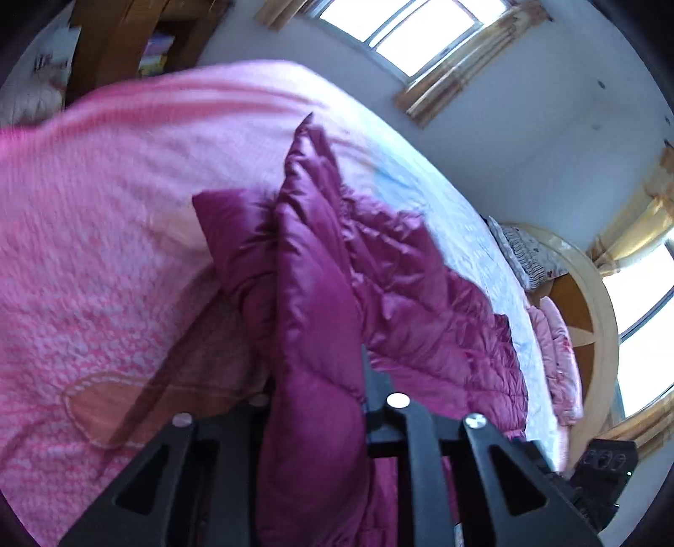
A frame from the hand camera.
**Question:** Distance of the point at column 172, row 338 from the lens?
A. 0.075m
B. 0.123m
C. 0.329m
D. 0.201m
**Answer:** B. 0.123m

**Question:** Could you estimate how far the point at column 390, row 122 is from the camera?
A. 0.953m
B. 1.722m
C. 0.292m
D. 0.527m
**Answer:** B. 1.722m

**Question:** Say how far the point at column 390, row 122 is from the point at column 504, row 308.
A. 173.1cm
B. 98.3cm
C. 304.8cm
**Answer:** A. 173.1cm

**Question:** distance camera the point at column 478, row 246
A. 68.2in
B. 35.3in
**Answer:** B. 35.3in

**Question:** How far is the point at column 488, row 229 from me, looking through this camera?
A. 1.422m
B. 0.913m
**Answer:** A. 1.422m

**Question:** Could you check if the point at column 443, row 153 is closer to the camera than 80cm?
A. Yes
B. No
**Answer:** B. No

